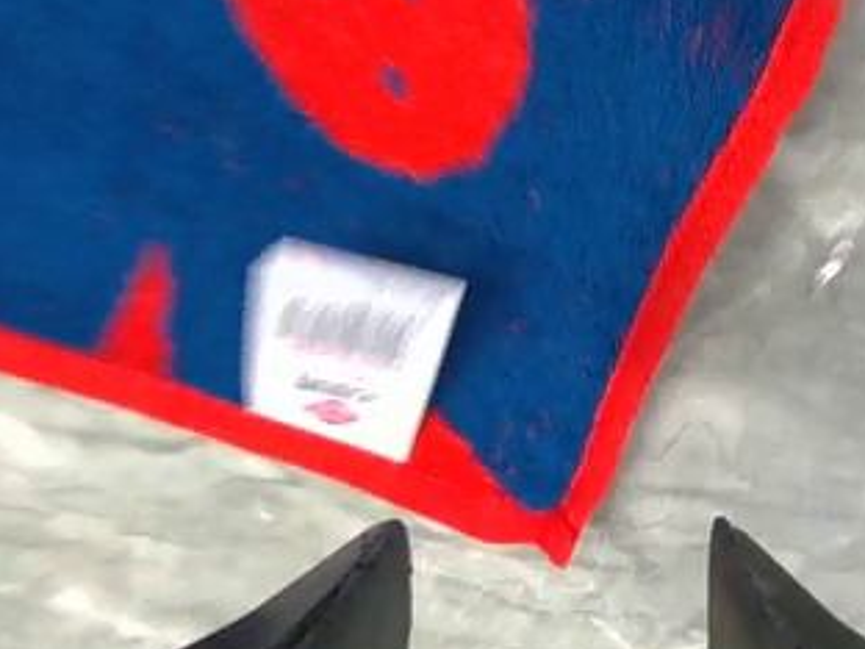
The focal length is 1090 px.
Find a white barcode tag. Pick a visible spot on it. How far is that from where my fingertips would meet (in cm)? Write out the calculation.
Where the fingertips would meet: at (554, 551), depth: about 14.9 cm
White barcode tag: at (345, 331), depth: about 19.7 cm
Ahead = object depth - fingertip depth = 19.7 - 14.9 = 4.8 cm
Right of the fingertips: about -3.9 cm
Down from the fingertips: about -3.4 cm
Distance = sqrt(ahead^2 + right^2 + down^2) = sqrt(4.8^2 + (-3.9)^2 + (-3.4)^2) = 7.1 cm
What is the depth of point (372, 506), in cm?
22.5
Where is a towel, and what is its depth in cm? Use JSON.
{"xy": [56, 34], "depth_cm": 17.4}
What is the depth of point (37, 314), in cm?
20.1
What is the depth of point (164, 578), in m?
0.241
